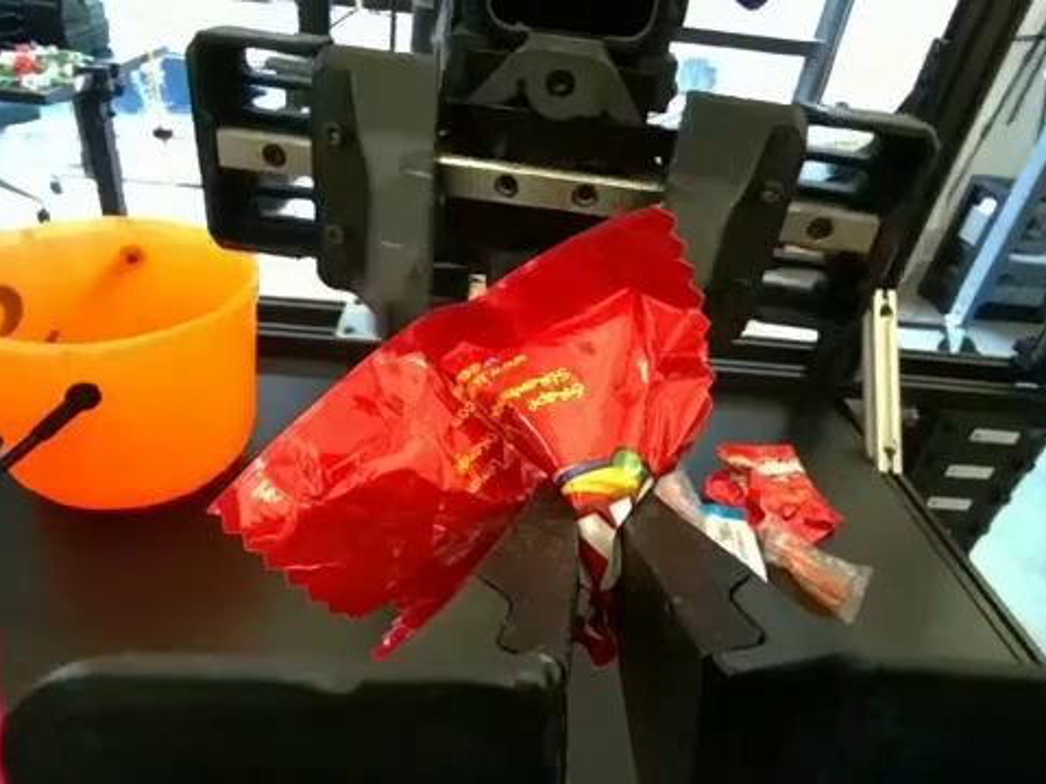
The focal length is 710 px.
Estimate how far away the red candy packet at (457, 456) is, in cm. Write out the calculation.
Actual size ≈ 7.6 cm
Edge pixels: (265, 559), (707, 323)
Size in the image = √((707 - 265)² + (559 - 323)²) = 501 px
Distance from the camera = focal length · actual size / size in the image = 710 · 7.6 / 501 = 10.8 cm
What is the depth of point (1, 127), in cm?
247.5
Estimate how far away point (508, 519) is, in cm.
10.4
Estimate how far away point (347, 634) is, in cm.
37.9
